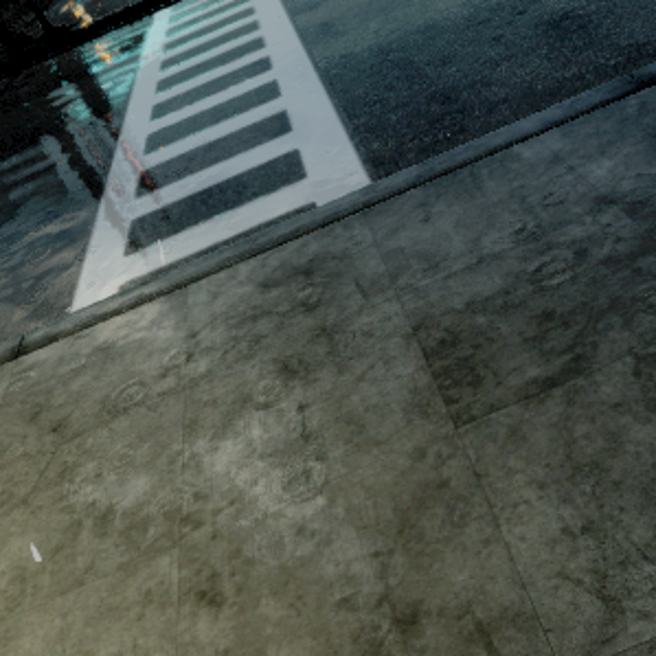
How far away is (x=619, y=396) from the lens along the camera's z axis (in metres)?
2.87

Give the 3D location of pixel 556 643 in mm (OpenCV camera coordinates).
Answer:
(754, 1046, 2149)

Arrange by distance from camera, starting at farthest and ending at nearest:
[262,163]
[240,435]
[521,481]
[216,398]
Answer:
[262,163], [216,398], [240,435], [521,481]

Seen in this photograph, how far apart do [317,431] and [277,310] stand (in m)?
1.27

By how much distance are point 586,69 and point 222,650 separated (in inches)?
229

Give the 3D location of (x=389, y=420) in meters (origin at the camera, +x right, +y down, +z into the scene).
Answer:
(0.31, 0.45, 3.35)

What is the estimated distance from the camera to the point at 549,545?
8.03 feet

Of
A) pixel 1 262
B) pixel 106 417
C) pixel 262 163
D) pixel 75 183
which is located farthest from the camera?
pixel 75 183

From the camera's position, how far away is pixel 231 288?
507 centimetres

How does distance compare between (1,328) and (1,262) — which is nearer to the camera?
(1,328)

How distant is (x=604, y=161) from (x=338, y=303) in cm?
194

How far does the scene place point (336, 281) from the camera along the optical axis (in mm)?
4575

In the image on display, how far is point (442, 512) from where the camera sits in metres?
2.78

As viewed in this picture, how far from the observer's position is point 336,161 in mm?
6892

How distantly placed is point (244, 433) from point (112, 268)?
12.1 ft

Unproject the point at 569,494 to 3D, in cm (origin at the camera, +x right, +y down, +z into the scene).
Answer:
(94, 65, 258)

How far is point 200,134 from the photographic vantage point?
9220 mm

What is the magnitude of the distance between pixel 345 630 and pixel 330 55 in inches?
342

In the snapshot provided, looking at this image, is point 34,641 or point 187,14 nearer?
point 34,641

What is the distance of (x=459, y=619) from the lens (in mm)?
2368

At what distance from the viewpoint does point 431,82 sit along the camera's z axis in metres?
7.60

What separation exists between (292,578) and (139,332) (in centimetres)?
271

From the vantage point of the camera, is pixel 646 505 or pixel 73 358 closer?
pixel 646 505
